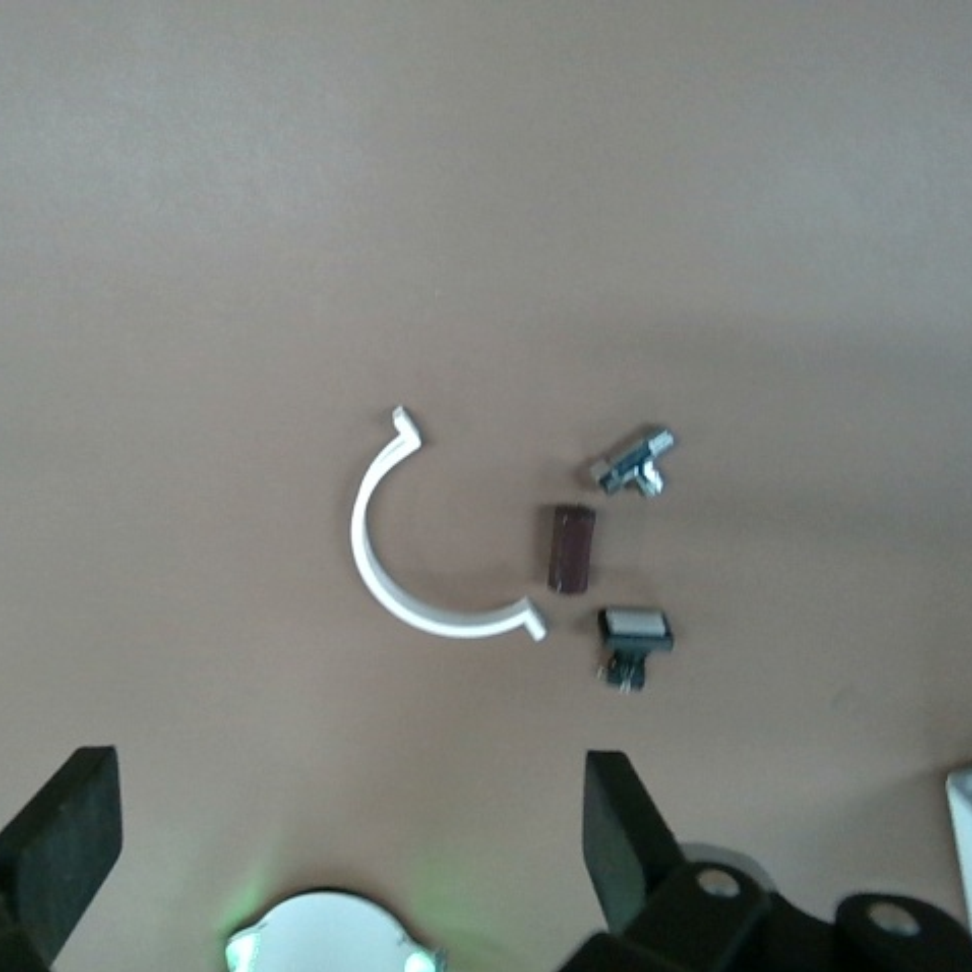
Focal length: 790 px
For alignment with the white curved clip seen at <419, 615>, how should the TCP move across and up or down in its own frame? right: 0.9 in, down: 2.5 in
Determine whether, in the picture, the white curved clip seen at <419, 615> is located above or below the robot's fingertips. above
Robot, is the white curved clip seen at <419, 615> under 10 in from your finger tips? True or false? false
